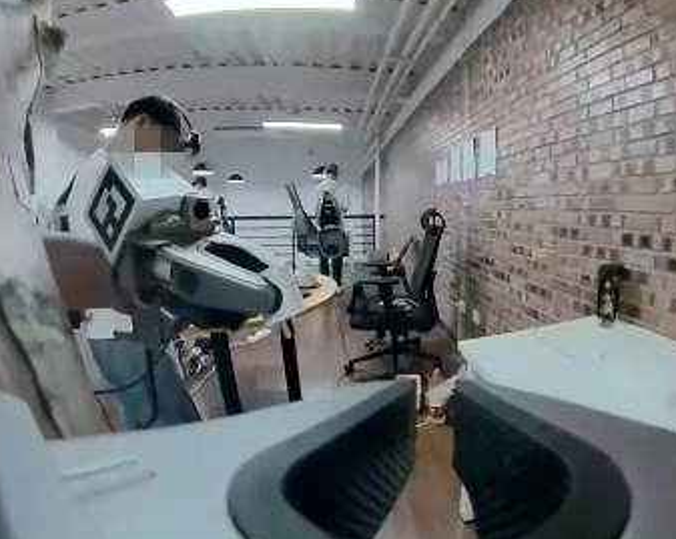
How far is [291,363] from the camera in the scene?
1673 millimetres

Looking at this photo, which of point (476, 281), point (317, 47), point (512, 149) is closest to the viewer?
point (512, 149)

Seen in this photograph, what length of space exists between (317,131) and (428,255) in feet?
10.125

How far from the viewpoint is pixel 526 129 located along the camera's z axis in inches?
47.42

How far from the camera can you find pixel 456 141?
2194 mm

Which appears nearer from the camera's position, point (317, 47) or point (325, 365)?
point (325, 365)

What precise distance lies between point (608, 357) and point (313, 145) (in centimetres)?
422.7

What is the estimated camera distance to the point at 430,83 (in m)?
2.769

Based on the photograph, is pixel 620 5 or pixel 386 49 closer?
pixel 620 5

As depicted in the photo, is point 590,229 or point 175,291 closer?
point 175,291

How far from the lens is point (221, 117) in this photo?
411.5cm

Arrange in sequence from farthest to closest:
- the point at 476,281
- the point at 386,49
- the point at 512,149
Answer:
the point at 386,49, the point at 476,281, the point at 512,149

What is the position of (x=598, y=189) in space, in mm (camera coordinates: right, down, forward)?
(908, -276, 780)

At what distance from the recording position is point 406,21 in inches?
80.91

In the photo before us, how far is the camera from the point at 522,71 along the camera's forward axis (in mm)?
1159

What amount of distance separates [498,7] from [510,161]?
1.054 m

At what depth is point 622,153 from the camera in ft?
2.110

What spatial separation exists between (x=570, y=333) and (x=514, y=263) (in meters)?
0.801

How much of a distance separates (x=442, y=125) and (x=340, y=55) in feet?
5.354

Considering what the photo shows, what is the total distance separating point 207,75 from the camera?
3.559 meters

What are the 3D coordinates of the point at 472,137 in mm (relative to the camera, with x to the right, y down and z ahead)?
(923, -955, 1877)

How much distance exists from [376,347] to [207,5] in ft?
8.161

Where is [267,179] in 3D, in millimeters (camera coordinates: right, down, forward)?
(-1007, -1223, 4221)
